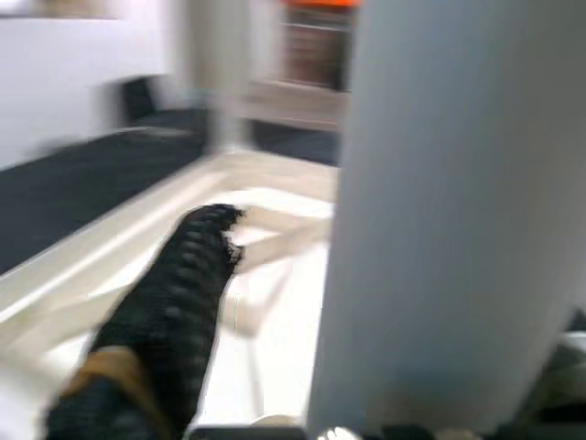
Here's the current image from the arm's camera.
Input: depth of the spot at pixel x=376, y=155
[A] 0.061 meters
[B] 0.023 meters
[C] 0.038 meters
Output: A
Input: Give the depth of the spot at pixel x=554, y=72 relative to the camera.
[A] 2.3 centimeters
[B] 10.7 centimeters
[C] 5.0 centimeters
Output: C
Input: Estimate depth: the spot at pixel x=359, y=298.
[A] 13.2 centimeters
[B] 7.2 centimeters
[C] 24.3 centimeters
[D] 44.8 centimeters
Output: B
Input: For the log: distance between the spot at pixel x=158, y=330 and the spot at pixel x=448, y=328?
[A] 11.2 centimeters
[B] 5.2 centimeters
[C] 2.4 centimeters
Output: B
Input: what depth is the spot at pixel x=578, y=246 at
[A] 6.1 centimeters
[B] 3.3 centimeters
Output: A
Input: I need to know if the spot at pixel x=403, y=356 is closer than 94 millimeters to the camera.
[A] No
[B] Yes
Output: B
